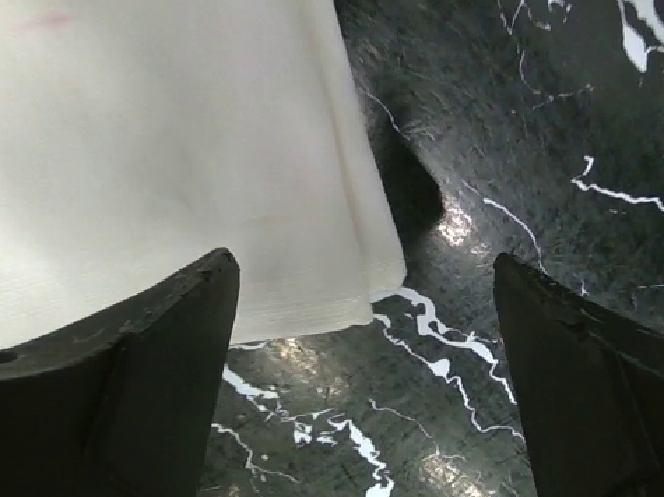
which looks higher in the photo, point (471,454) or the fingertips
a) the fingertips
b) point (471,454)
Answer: a)
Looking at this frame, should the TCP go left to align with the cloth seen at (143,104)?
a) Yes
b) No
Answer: a)
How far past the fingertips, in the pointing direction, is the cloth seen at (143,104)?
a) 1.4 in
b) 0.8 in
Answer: a)
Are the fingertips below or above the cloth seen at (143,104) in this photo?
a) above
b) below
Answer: b)
